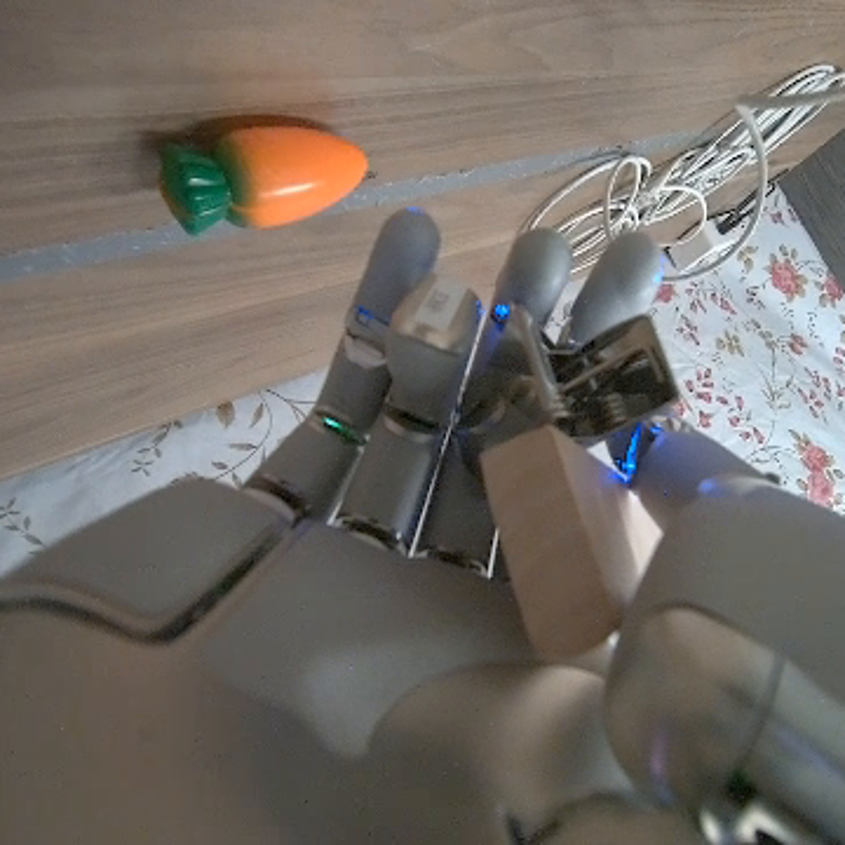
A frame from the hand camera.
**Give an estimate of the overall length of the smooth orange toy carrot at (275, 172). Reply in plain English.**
The actual length of the smooth orange toy carrot at (275, 172) is close to 3.5 in.

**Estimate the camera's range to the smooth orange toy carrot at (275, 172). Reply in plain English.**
The camera is separated from the smooth orange toy carrot at (275, 172) by 8.8 in.

